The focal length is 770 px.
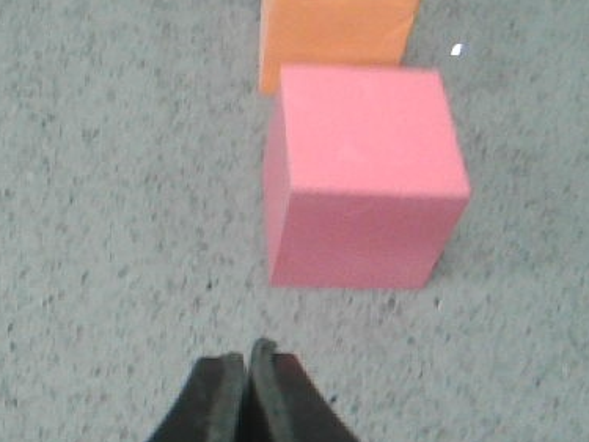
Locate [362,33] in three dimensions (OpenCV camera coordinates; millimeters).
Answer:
(28, -78, 327)

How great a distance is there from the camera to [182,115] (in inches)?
13.42

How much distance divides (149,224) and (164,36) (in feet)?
0.37

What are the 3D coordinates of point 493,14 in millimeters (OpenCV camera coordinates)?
(103, -106, 412)

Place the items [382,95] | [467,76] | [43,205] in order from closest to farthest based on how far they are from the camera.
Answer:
1. [382,95]
2. [43,205]
3. [467,76]

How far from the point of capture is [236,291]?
29.0 cm

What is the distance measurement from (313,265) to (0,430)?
12.0 cm

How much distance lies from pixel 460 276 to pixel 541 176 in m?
0.07

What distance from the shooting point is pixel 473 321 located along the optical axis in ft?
0.97

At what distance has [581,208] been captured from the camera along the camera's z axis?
0.34 metres

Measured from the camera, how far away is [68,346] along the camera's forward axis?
0.876 feet

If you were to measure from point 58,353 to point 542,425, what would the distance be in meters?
0.17

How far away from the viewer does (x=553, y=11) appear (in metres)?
0.42

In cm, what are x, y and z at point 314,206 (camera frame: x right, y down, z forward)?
(0.7, -0.5, 25.4)

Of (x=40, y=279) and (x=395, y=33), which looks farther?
(x=395, y=33)

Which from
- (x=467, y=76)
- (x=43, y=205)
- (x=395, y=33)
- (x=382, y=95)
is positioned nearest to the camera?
(x=382, y=95)

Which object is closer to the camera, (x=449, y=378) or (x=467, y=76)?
(x=449, y=378)

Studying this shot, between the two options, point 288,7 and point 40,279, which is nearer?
point 40,279

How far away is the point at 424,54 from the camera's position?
387 mm

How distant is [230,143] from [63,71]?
0.09 metres

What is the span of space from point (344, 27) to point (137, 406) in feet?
0.57

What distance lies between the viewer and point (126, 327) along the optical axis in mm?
274

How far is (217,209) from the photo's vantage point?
1.024ft
